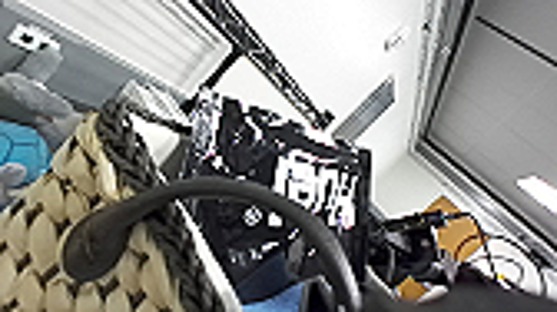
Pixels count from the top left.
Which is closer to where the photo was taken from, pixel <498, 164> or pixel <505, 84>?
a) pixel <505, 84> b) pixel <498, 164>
a
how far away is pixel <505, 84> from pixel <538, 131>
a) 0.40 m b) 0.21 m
a
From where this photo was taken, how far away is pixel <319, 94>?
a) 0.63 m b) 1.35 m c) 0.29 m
b
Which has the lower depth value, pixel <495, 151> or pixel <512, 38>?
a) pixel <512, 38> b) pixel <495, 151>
a
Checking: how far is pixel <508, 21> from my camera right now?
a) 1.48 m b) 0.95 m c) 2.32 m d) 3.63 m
a
